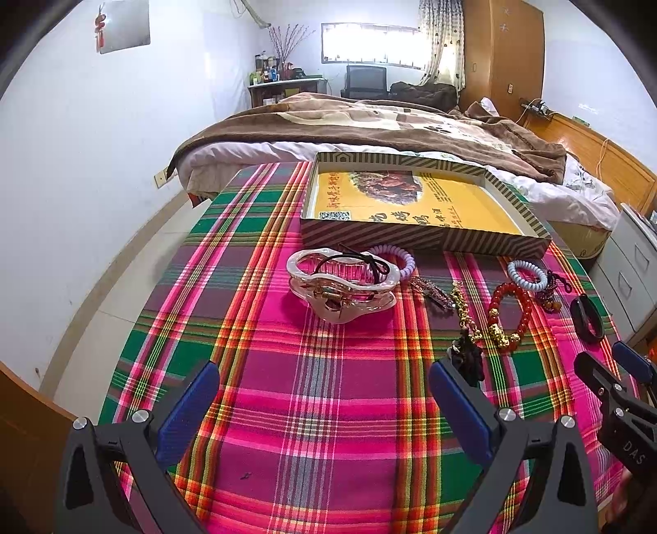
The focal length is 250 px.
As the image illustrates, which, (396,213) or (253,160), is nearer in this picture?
(396,213)

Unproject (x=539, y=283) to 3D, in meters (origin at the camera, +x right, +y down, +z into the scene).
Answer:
(0.231, -0.004, 0.199)

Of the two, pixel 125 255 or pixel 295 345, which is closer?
pixel 295 345

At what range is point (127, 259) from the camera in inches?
42.25

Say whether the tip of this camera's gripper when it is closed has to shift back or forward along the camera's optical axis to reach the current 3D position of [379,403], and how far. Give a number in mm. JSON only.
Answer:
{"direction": "forward", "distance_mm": 23}

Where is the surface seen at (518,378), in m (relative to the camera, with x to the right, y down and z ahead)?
(0.158, 0.075, 0.152)

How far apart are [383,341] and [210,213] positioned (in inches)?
11.63

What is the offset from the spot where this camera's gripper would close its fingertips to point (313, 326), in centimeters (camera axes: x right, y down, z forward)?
(-1.0, -0.4, 6.8)

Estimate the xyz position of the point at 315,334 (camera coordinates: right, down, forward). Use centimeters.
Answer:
(-0.8, 3.6, 19.4)

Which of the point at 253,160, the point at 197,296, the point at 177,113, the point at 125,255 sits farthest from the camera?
the point at 177,113

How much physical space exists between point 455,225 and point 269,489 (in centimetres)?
33.4

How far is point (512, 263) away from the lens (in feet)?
0.76

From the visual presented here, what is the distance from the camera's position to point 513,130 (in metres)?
1.07

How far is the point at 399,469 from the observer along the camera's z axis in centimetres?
12.1

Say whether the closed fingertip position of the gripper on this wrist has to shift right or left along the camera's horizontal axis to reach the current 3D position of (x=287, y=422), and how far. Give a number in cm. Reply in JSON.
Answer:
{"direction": "left", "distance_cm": 2.4}

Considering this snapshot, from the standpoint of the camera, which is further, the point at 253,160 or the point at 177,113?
the point at 177,113

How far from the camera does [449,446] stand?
127 millimetres

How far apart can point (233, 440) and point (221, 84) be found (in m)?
2.38

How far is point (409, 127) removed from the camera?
90.1cm

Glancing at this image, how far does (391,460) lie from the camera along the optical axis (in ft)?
0.41

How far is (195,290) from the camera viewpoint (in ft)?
0.74

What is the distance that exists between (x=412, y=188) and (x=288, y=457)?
1.235 feet

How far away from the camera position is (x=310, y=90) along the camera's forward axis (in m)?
2.00

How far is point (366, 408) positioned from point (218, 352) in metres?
0.12

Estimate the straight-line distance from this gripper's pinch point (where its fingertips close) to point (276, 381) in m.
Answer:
0.06

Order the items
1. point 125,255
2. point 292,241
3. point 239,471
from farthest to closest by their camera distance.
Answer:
point 125,255, point 292,241, point 239,471

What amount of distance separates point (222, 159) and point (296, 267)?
680 millimetres
